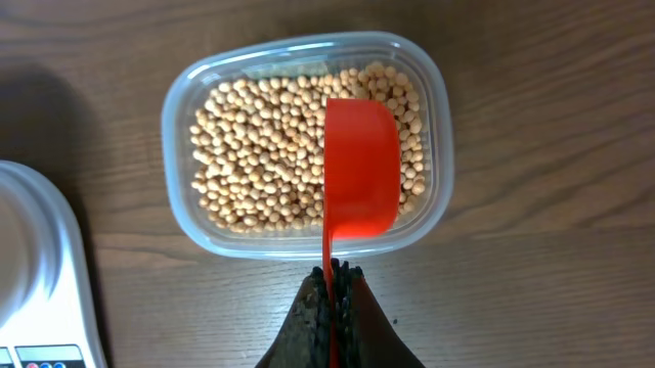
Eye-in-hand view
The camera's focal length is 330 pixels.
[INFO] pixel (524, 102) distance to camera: 22.6 cm
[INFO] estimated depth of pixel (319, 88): 19.6 cm
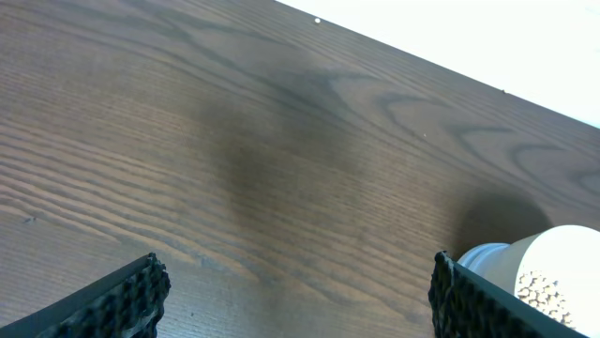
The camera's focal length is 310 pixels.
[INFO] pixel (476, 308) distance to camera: 7.4 cm
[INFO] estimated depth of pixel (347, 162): 36.0 cm
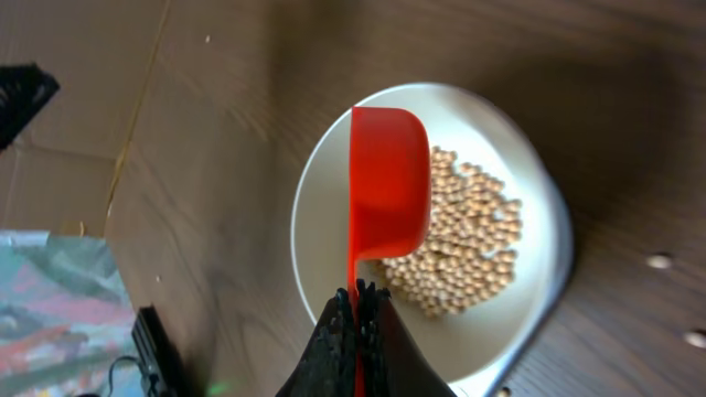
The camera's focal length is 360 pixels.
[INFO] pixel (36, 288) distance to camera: 86.6 cm
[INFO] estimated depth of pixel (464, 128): 22.0 cm
